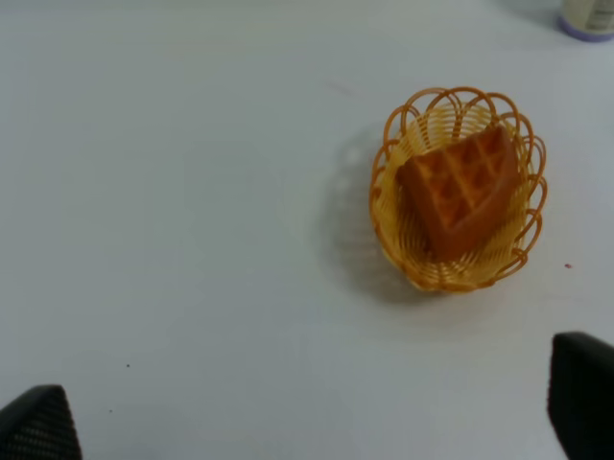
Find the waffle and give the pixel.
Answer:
(462, 188)

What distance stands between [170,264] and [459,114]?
9.60 inches

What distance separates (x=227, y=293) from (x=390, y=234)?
11.8 cm

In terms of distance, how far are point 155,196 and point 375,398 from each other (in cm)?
22.4

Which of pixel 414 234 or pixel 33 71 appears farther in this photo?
pixel 33 71

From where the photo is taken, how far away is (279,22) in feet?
1.94

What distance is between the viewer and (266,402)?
1.146 ft

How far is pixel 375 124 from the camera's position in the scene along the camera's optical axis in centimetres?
50.1

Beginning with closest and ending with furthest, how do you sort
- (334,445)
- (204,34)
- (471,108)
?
(334,445) < (471,108) < (204,34)

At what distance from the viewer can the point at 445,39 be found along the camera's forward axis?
570mm

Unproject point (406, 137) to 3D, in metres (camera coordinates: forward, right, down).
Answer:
(0.440, 0.071, -0.072)

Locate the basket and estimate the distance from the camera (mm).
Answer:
[393,225], 404 mm

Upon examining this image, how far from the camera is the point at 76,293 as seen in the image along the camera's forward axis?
0.39 meters

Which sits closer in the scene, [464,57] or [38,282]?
[38,282]

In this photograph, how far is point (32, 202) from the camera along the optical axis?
0.44 m

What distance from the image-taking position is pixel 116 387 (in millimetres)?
353

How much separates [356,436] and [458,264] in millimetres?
134

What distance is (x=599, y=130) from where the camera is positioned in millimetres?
498

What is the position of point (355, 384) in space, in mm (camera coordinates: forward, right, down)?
(357, 26, 93)
